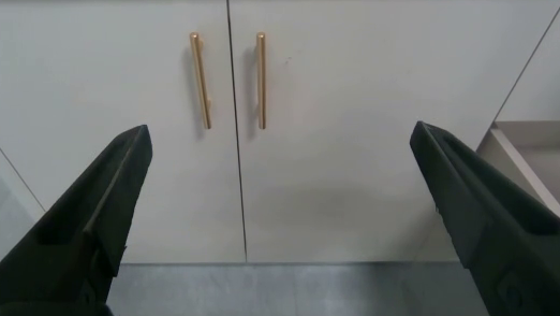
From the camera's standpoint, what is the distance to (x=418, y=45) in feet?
1.559

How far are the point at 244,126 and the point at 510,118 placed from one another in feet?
1.420

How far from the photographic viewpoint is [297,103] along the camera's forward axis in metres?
0.531

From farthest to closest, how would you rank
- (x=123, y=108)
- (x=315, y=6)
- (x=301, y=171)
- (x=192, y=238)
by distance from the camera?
(x=192, y=238), (x=301, y=171), (x=123, y=108), (x=315, y=6)

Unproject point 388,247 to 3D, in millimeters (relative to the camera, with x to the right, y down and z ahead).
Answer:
(258, 214, 863)

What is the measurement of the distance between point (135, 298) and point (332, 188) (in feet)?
2.028

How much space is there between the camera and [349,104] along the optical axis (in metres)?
0.541

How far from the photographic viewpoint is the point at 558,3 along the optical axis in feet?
1.478

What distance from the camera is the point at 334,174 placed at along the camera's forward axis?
658mm

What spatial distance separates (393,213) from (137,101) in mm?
552

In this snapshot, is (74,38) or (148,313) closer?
(74,38)

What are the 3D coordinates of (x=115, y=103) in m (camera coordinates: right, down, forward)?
(-0.246, -0.081, 0.507)

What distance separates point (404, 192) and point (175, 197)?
45.1 cm

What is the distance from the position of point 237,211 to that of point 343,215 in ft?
0.736

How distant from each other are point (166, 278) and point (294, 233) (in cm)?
41.5

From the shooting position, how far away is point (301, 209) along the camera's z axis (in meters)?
0.728

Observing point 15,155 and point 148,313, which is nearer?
point 15,155

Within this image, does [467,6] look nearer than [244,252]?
Yes

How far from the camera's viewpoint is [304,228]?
783 millimetres

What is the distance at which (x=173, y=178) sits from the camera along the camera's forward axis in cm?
63.5

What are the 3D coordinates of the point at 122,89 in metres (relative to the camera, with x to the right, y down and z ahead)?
(-0.227, -0.098, 0.490)

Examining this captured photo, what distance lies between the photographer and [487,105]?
565 millimetres

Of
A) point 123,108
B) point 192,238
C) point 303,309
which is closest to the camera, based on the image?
point 123,108
